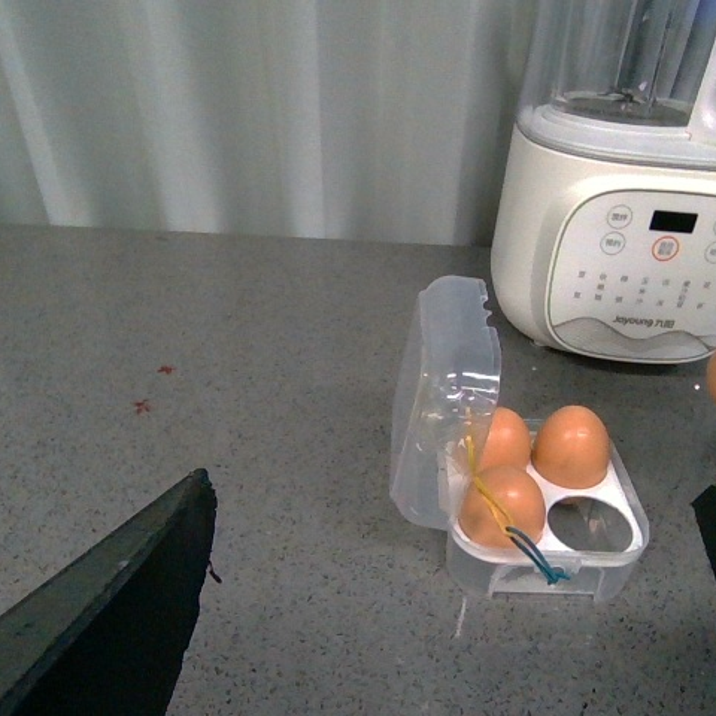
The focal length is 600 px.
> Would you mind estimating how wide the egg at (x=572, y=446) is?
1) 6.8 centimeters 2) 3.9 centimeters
2) 3.9 centimeters
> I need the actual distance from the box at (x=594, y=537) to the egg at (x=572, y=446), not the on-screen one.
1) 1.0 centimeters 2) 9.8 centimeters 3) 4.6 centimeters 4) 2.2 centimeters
3) 4.6 centimeters
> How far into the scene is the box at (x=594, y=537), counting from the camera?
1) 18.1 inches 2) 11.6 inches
2) 11.6 inches
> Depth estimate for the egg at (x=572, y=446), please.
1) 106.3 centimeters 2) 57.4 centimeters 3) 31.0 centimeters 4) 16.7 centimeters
3) 31.0 centimeters
